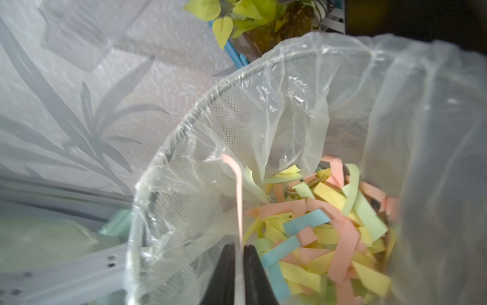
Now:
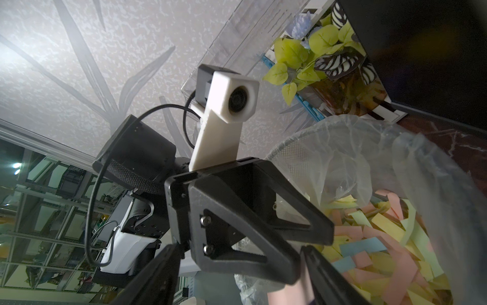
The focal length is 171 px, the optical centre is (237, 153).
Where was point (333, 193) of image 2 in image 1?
[276, 165]
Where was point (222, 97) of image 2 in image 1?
moved
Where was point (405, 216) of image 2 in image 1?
[346, 183]
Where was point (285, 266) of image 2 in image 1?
moved
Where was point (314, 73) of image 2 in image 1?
[254, 7]
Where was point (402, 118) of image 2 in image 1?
hidden
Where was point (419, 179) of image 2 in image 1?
[427, 122]
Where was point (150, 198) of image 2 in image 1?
out of view
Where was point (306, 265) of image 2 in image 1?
on the gripper
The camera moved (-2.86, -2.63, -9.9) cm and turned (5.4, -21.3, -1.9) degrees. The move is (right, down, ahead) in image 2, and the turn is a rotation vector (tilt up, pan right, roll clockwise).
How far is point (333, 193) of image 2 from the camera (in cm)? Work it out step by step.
In image 1: (276, 165)
Lens distortion: small
With the camera's turn undone = (276, 165) rotated by (-5.4, 21.3, 1.9) degrees = (353, 188)
Shift in x = 353 - 333 = 20 px
Pixels from centre = 353 - 237 = 116 px
Depth = (focal length · move right - pixels from centre · move ahead) / shift = (171 · (-2.86) - 116 · (-9.9)) / 20 = (-489.06 - (-1148.4)) / 20 = 659.34 / 20 = 33.0 cm
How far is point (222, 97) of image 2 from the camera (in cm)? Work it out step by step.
In image 1: it moved, so can't triangulate
Depth ≈ 12.5 cm
